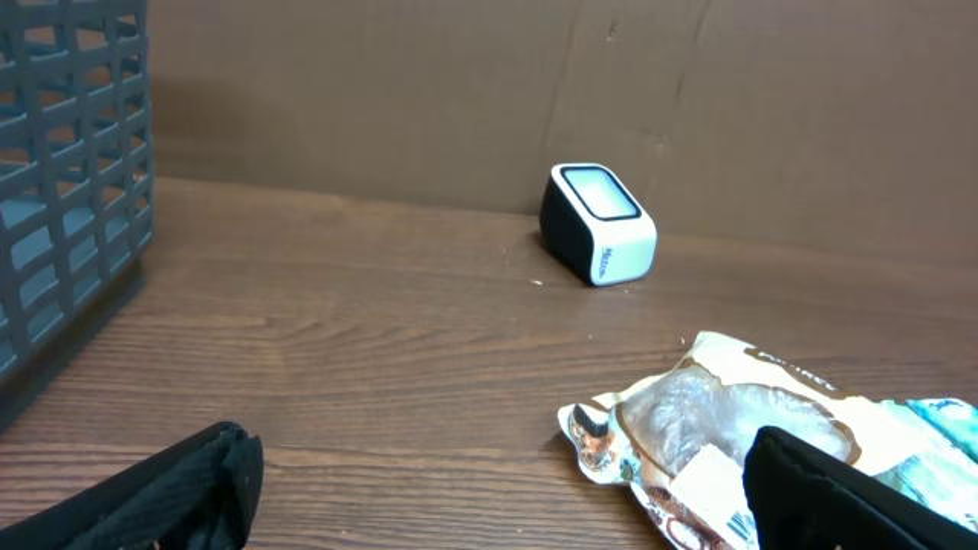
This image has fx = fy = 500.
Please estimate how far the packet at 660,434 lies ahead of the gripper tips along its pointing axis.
about 15.9 cm
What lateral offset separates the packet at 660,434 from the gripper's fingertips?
10.5 cm to the right
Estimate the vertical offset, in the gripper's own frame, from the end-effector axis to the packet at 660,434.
14.8 cm down
